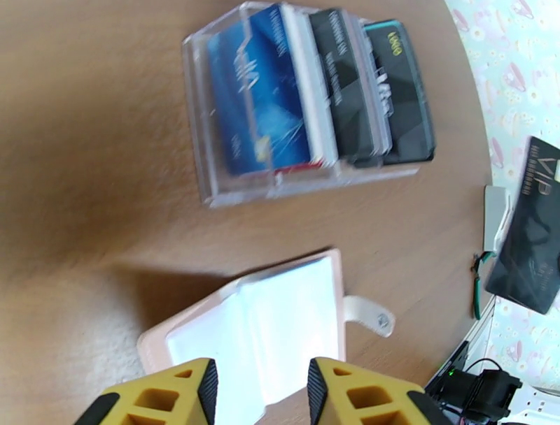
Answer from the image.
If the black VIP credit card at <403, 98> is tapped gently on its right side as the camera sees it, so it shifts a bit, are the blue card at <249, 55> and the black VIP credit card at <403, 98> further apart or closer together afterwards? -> closer together
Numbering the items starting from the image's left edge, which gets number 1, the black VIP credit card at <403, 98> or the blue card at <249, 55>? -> the blue card
